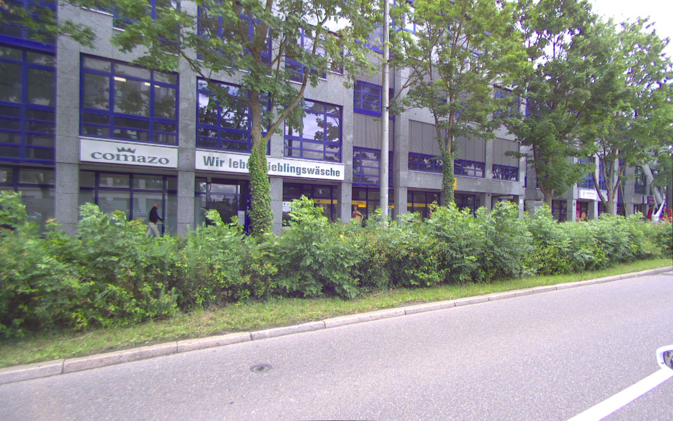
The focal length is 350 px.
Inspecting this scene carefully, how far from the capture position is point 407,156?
19.8 metres

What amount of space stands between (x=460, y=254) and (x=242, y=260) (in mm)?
4572

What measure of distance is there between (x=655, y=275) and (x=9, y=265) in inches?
547

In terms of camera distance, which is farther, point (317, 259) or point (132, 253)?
point (317, 259)

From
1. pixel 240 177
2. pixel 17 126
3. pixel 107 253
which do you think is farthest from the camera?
pixel 240 177

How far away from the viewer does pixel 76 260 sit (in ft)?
13.9

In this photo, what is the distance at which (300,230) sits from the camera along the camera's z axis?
18.5 ft

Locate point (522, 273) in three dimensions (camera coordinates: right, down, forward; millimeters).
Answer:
(4715, 1479, 8854)

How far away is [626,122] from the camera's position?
21.1 meters

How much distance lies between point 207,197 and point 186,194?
9.67 ft

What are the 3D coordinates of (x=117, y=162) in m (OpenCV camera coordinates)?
(-7.99, -1.73, 12.45)

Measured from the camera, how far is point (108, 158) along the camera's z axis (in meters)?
12.2

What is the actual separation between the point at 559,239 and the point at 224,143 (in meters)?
12.4

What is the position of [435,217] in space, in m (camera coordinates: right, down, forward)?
(2.19, 0.10, 7.81)

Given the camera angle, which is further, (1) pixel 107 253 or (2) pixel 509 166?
(2) pixel 509 166

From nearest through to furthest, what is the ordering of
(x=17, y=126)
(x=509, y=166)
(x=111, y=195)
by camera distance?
(x=17, y=126) < (x=111, y=195) < (x=509, y=166)

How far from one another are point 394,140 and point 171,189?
11.8 meters

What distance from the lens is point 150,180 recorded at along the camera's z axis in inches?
614

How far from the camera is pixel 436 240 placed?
284 inches

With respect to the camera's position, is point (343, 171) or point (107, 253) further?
point (343, 171)

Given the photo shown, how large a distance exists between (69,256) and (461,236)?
6.78 meters

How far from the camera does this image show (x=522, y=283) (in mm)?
7715

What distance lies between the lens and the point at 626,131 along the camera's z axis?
2232 centimetres
